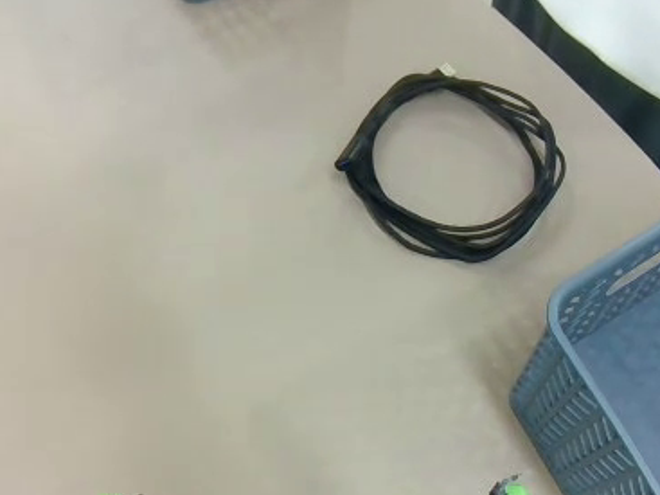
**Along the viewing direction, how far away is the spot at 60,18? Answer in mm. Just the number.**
613

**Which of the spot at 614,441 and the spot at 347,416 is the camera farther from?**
spot at 347,416

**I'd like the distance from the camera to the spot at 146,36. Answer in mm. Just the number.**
590

